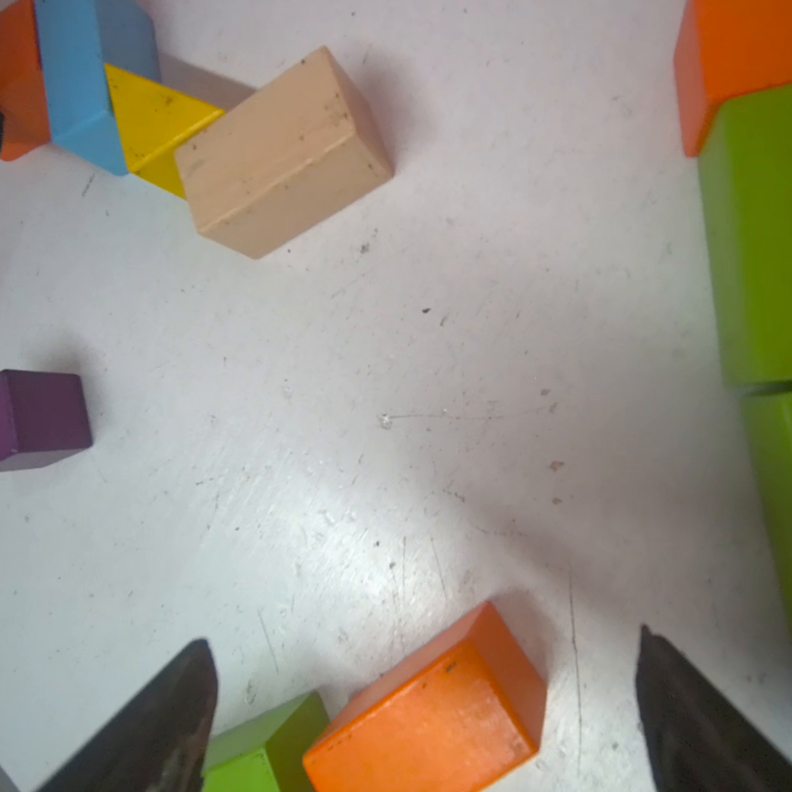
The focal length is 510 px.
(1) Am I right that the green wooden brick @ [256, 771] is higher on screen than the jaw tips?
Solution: nope
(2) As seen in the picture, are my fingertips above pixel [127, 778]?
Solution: yep
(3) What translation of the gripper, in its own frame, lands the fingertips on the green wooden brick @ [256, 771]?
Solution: 5.1 cm to the left, 7.1 cm down and 2.0 cm forward
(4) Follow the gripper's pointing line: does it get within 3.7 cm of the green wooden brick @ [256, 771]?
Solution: nope
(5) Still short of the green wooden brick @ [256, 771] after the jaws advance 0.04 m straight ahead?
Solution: nope
